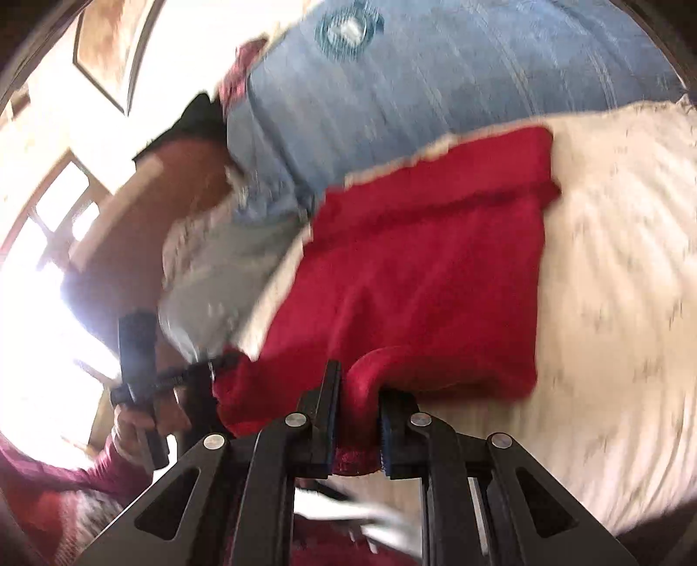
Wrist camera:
1. Give me the range from the camera to the spot at pixel (x=522, y=227).
around 18 cm
2. From where the camera stands, is the spot at pixel (x=154, y=408) or the spot at pixel (x=229, y=459) closer?
the spot at pixel (x=229, y=459)
3. Depth of the spot at pixel (x=404, y=473) from the viewer?
around 6 cm
